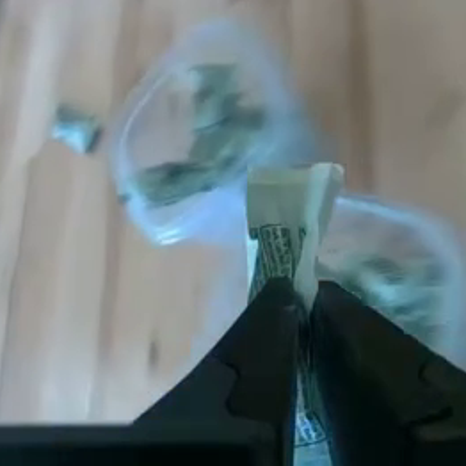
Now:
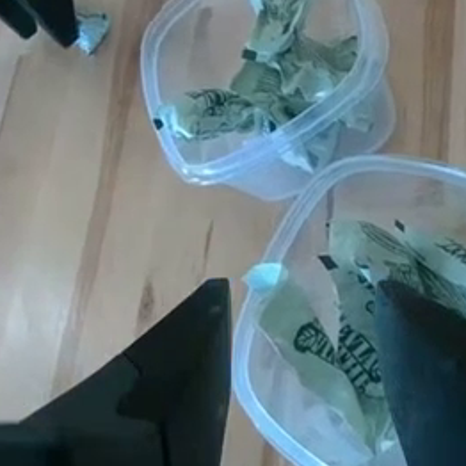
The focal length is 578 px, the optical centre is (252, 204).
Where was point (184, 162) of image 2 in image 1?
[151, 229]
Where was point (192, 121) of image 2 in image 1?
[153, 191]
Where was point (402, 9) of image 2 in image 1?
[328, 64]
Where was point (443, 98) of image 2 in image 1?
[369, 135]
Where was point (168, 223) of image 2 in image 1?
[164, 282]
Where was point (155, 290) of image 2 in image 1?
[160, 347]
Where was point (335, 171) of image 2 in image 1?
hidden
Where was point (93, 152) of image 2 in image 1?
[98, 231]
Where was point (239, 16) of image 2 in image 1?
hidden
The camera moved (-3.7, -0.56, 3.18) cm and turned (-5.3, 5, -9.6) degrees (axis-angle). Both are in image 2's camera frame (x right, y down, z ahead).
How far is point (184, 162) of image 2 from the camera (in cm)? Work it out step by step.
Same point in image 1: (151, 229)
Lens distortion: small
With the camera's turn undone = (151, 229) rotated by (5.3, -5, 9.6) degrees = (100, 154)
Parallax in x = 100 − 184 = -84 px
Pixels from centre = 100 − 252 = -152 px
Depth = (focal length × move right − pixels from centre × move ahead) ÷ parallax = (578 × (-3.7) − (-152) × 3.18) ÷ (-84) = (-2138.6 − (-483.36)) ÷ (-84) = -1655.24 ÷ (-84) = 19.7 cm
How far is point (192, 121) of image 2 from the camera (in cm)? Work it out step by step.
Same point in image 1: (153, 191)
Lens distortion: small
With the camera's turn undone = (153, 191) rotated by (5.3, -5, 9.6) degrees = (108, 116)
Parallax in x = 108 − 192 = -84 px
Pixels from centre = 108 − 252 = -144 px
Depth = (focal length × move right − pixels from centre × move ahead) ÷ parallax = (578 × (-3.7) − (-144) × 3.18) ÷ (-84) = (-2138.6 − (-457.92)) ÷ (-84) = -1680.68 ÷ (-84) = 20.0 cm
